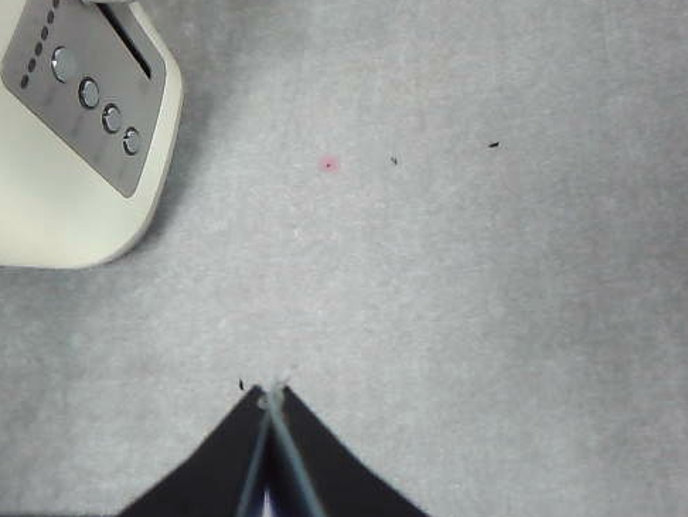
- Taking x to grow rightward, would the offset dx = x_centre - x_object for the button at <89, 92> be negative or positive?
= positive
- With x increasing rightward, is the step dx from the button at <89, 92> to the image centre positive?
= yes
